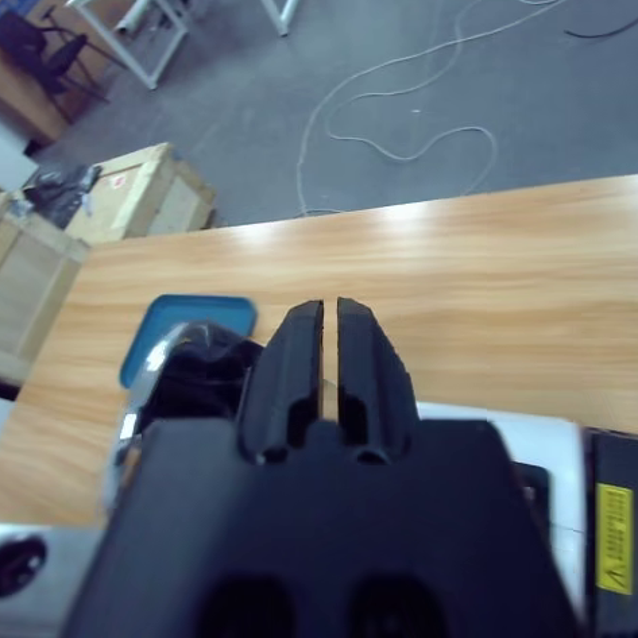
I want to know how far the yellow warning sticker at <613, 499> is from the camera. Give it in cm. 18.8 centimetres.
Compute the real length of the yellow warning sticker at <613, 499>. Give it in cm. 4.5 centimetres.
